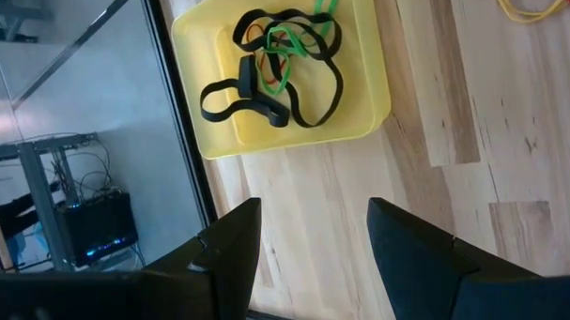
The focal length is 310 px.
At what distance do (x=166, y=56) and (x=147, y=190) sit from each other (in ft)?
7.331

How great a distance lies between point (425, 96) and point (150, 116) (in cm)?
227.1

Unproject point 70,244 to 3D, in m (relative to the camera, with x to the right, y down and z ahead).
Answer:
(-1.663, 0.657, 2.384)

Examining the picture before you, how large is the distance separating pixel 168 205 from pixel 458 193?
2.351m

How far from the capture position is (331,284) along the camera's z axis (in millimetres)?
409

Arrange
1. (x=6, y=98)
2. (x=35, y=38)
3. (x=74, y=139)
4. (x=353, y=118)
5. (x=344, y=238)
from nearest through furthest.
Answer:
(x=353, y=118) < (x=344, y=238) < (x=74, y=139) < (x=35, y=38) < (x=6, y=98)

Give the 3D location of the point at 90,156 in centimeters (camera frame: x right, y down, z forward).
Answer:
(-187.7, -3.6, 296.9)

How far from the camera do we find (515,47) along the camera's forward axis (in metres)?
0.240

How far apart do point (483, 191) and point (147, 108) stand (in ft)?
7.682

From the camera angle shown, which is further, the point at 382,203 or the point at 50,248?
the point at 50,248

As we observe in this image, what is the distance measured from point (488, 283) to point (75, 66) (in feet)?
11.516

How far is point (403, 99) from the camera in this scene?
303 millimetres

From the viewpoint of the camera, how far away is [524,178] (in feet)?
0.832

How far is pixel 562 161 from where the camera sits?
0.236 metres

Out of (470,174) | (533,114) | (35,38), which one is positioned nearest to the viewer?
(533,114)

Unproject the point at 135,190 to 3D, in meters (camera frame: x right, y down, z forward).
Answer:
(-1.281, 0.258, 2.637)

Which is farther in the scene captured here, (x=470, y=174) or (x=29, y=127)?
(x=29, y=127)

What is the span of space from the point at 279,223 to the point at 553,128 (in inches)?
12.95

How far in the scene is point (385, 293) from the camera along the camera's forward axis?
36.1 cm

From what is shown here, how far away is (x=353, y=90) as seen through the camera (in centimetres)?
33.2

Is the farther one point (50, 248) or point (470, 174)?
point (50, 248)

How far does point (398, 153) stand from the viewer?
317 mm

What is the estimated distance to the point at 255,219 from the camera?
0.299ft
